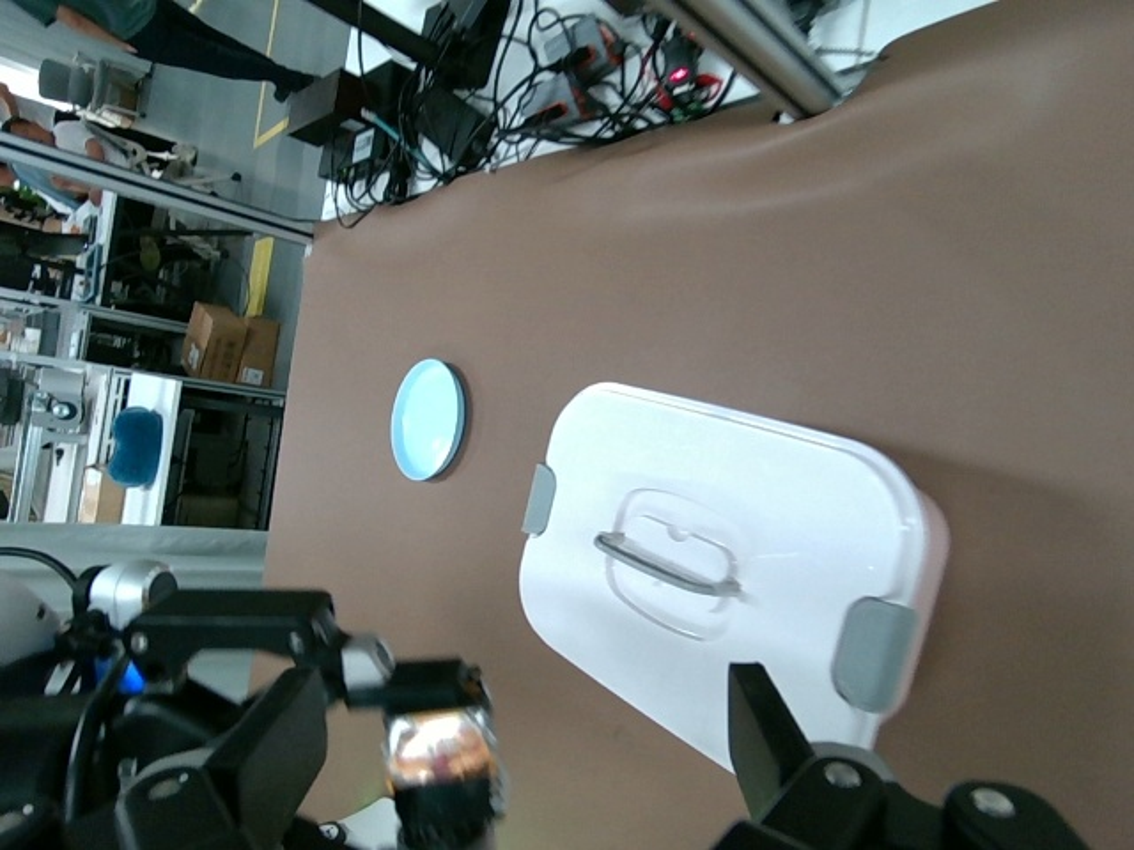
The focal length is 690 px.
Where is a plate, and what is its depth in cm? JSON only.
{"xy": [427, 420], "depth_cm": 105.9}
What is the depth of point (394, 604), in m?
1.10
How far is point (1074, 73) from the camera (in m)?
0.50
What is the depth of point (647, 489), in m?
0.55
